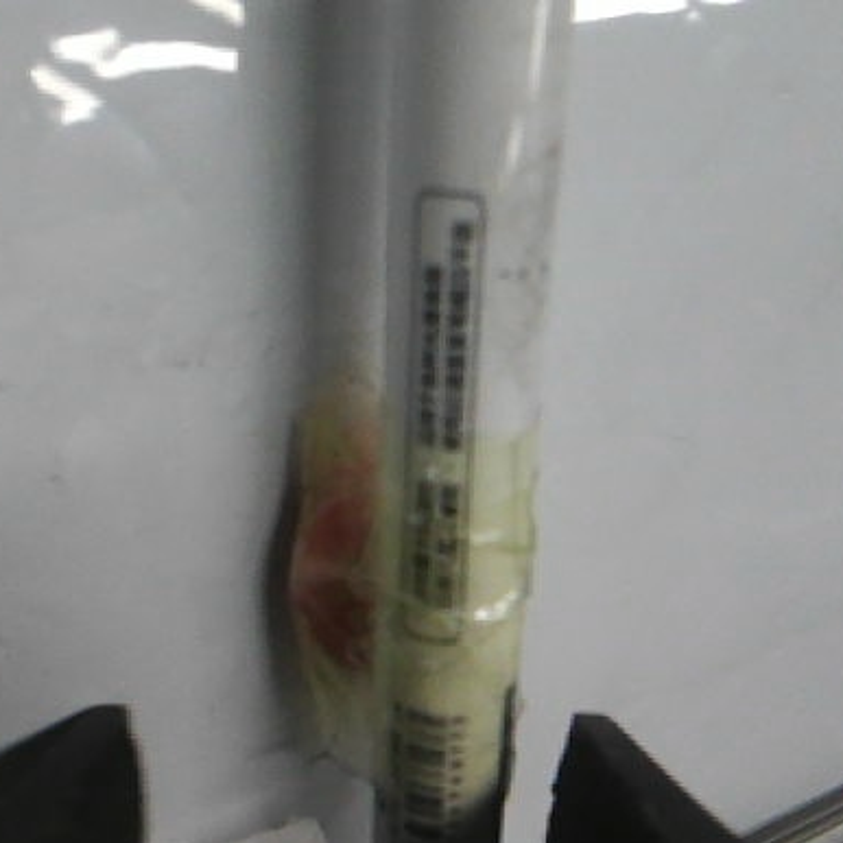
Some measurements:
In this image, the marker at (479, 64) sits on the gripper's right.
